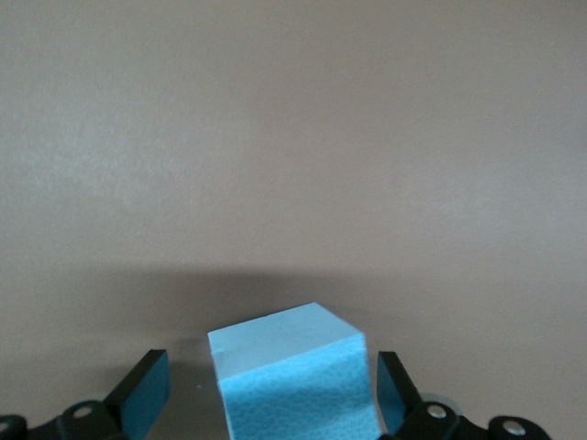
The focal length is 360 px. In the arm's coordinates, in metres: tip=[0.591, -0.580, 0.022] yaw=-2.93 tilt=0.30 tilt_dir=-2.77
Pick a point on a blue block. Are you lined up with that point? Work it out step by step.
Blue block: at (293, 367)
Spot straight below the gripper: (274, 358)
Gap right in the picture: about -0.001 m
Gap up in the picture: about 0.011 m (measured parallel to the ground, though from here the point appears below the landing spot)
Picture right, in the arm's axes = (cos(yaw), sin(yaw)) = (cos(-2.93), sin(-2.93)) = (-0.978, -0.210)
Picture up, in the arm's axes = (-sin(yaw), cos(yaw)) = (0.210, -0.978)
Move = gap right * picture right + gap up * picture up = -0.001 * (-0.978, -0.210) + 0.011 * (0.210, -0.978) = (0.003, -0.011) m
New position = tip + move = (0.591, -0.580) + (0.003, -0.011) = (0.594, -0.591) m
Length of the move = sqrt(0.003^2 + (-0.011)^2) = 0.011 m
Lined up (within 0.02 m)? 0.011 < 0.02, so yes
